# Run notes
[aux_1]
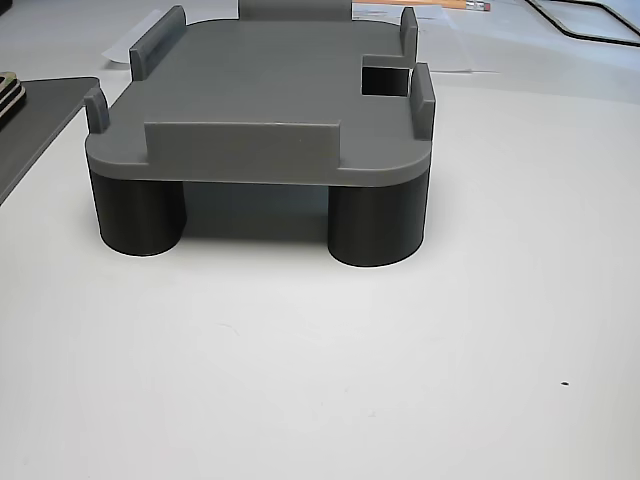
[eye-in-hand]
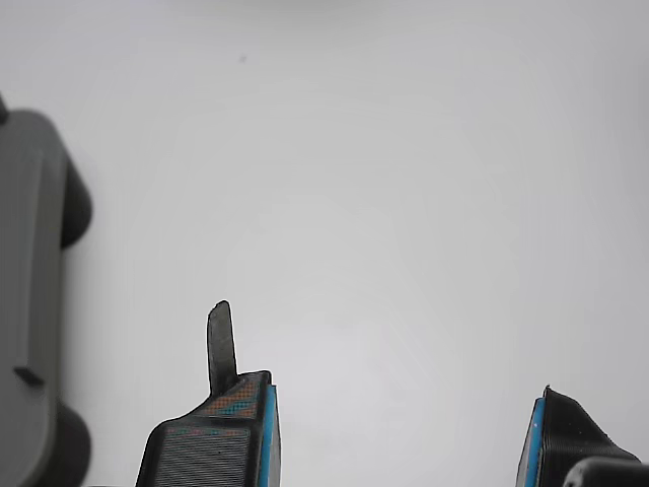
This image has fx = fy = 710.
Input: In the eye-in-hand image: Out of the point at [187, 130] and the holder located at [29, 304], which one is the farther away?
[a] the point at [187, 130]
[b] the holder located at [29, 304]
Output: a
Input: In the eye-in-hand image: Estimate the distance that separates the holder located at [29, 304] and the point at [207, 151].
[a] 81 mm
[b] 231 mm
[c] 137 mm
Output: c
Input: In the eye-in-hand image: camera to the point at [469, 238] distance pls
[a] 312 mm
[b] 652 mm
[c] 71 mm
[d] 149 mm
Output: a
